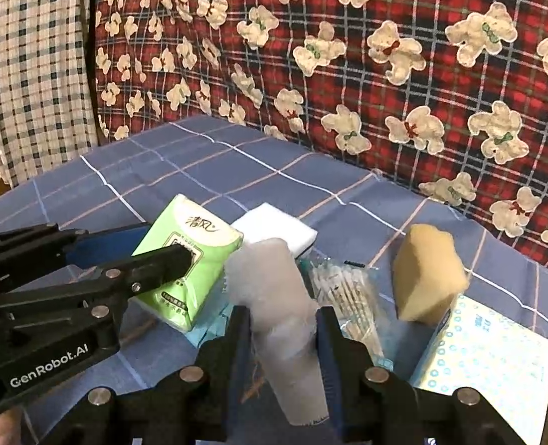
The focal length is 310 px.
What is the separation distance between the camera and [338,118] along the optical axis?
0.396 meters

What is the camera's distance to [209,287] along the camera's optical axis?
0.556 feet

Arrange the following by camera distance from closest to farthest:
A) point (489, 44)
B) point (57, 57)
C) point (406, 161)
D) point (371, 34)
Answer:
point (489, 44) < point (371, 34) < point (406, 161) < point (57, 57)

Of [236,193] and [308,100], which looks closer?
[236,193]

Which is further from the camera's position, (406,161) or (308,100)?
(308,100)

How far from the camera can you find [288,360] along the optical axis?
110 mm

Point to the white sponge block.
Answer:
(278, 232)

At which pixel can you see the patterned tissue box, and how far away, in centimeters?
(493,357), 13.3 centimeters

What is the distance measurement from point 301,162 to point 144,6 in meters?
0.589

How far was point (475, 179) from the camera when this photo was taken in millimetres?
310

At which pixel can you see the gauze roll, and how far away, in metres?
(278, 307), 0.115 metres

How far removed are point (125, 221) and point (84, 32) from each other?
2.544 ft

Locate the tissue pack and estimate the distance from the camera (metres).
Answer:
(212, 245), 0.173 metres

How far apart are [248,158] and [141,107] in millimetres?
493

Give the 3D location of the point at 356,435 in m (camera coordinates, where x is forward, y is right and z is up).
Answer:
(0.062, 0.021, -0.053)

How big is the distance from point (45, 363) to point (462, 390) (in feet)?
0.410

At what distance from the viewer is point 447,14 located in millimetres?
227

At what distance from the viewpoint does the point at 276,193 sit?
35.7 cm

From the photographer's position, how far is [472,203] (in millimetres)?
329

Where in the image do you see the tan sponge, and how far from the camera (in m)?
(425, 279), 0.193 m

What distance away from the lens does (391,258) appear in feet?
0.917

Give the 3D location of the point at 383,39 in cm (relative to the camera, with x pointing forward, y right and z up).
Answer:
(29.2, 12.3, 21.1)
